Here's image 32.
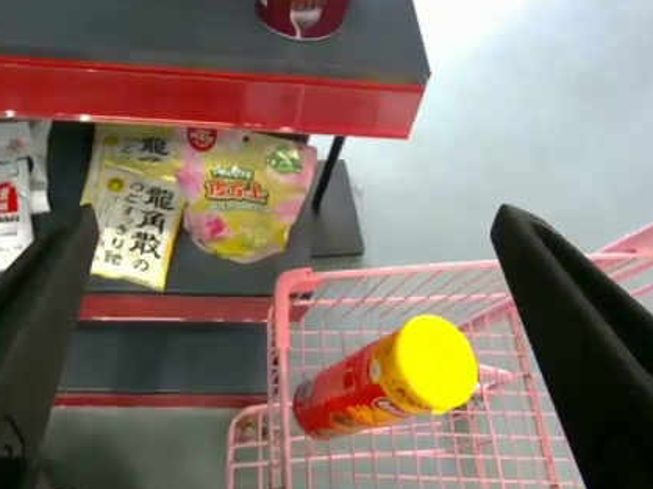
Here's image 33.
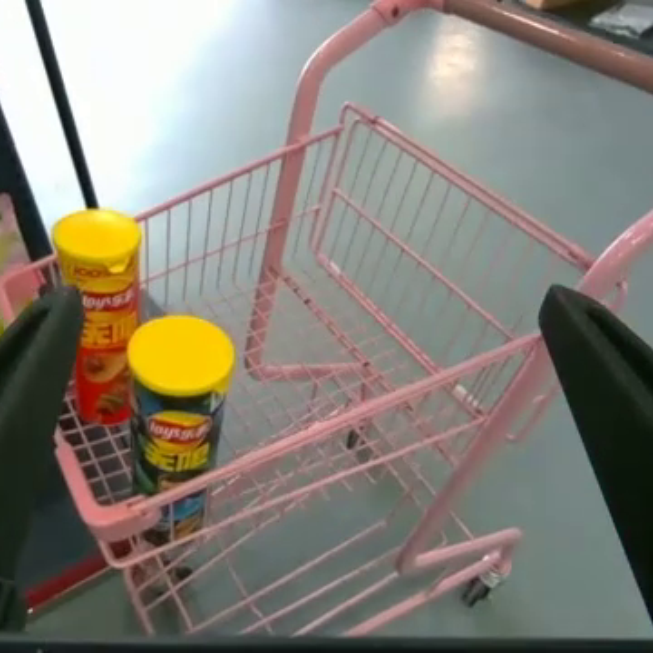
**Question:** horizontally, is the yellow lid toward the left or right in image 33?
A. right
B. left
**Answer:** B.

